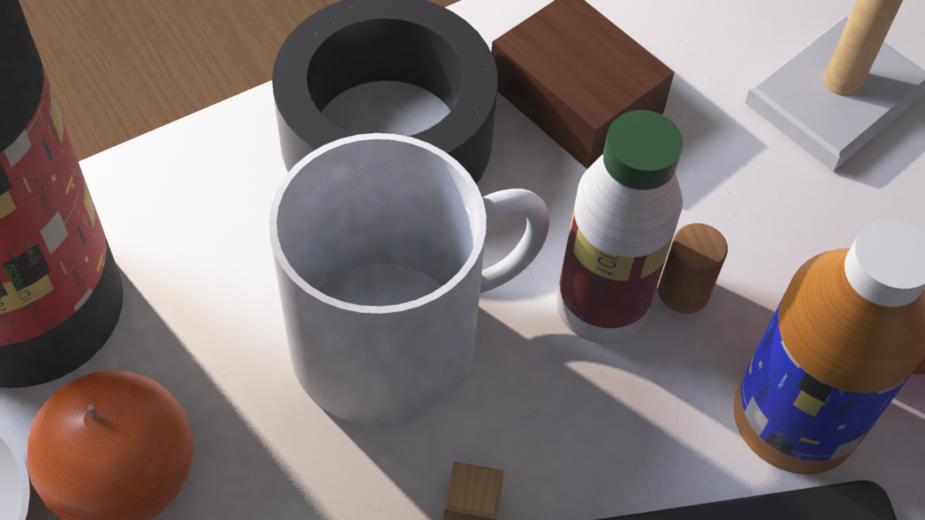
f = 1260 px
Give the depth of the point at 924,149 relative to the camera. around 66.1 cm
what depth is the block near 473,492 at around 52.6 cm
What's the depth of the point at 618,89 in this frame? around 63.1 cm
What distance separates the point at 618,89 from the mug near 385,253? around 14.5 cm
